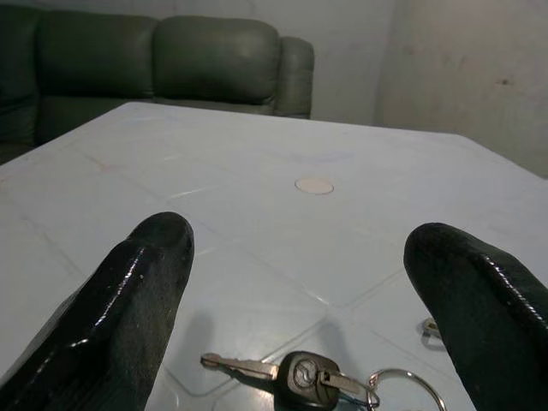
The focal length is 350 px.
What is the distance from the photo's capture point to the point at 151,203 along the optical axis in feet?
1.20

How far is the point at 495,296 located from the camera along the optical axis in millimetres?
67

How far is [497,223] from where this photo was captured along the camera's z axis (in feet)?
1.30

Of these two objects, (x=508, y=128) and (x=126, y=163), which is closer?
(x=126, y=163)

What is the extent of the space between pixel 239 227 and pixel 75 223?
0.15 metres

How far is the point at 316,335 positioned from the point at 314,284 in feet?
0.17

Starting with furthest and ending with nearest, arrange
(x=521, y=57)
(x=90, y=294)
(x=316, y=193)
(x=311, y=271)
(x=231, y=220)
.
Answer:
(x=521, y=57) > (x=316, y=193) > (x=231, y=220) > (x=311, y=271) > (x=90, y=294)

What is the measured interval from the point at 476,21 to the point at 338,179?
0.79m

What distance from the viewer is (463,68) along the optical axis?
0.97 meters

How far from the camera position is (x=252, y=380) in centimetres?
19.0

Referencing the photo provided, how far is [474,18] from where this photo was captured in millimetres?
942

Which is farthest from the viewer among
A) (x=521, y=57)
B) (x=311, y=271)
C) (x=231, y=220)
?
(x=521, y=57)

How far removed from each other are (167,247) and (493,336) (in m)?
0.07

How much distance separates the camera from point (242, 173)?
46.3 centimetres

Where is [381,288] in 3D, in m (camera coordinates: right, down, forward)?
(0.081, 0.065, 0.270)

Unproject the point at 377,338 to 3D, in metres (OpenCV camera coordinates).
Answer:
(0.064, 0.086, 0.224)

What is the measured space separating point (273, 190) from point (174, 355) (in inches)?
9.95

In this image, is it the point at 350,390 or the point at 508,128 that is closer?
the point at 350,390

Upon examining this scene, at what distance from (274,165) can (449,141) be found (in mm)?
479

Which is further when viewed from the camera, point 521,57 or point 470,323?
point 521,57

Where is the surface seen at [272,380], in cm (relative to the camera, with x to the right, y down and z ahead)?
(-0.3, 9.6, 18.9)

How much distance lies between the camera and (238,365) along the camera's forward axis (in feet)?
0.65

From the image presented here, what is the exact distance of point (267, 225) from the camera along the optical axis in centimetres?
34.4
